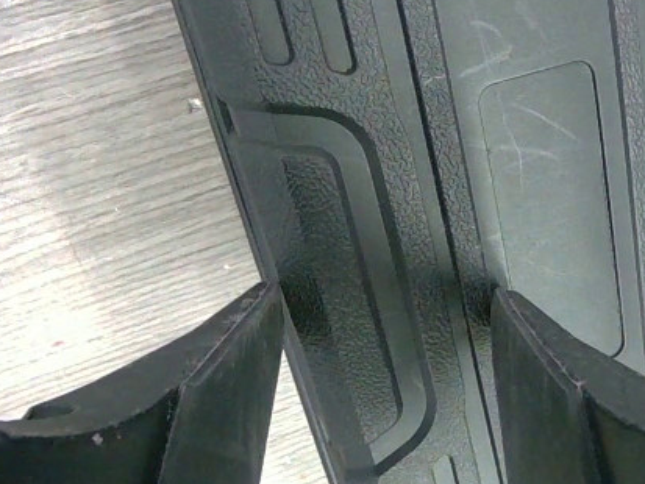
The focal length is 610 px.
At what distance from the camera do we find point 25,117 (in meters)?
0.182

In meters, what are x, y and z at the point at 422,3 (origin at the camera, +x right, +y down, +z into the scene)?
(0.020, -0.048, 0.122)

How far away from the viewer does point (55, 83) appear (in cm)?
18.0

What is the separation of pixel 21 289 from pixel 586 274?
0.164 meters

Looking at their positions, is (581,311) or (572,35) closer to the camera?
(572,35)

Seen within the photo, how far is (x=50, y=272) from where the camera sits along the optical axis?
19.6 centimetres

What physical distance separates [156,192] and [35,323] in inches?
2.21

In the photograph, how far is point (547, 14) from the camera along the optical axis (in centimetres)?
12.7

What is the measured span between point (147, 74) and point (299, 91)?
0.253 feet

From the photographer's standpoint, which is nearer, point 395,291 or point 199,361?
point 199,361

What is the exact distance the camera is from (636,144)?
0.139 m

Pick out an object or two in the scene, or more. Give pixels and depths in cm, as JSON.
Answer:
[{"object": "lid", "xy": [531, 86], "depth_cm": 13.1}]

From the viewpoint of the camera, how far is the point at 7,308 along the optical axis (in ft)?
0.648

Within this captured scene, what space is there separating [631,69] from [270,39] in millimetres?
82

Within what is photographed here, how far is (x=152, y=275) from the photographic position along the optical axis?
7.91 inches

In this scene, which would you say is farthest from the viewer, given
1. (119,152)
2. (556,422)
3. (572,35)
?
(119,152)

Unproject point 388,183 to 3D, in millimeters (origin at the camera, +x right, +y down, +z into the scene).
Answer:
(14, -13, 132)

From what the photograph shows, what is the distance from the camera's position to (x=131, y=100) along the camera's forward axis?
184mm
